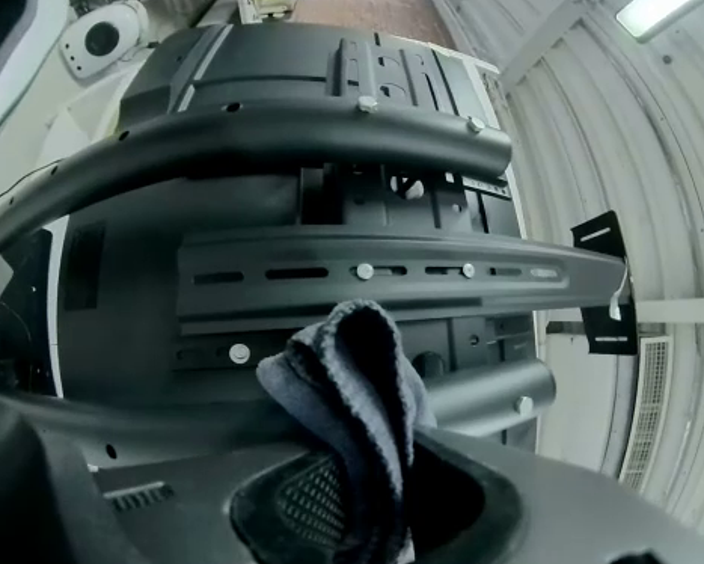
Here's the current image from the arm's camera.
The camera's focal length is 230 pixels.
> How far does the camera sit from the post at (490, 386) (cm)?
12.6cm.
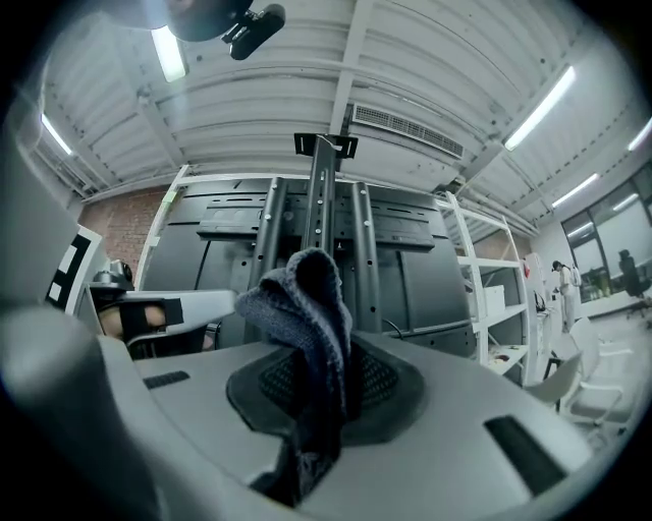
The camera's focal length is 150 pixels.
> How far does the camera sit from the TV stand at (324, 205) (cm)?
39.2cm.
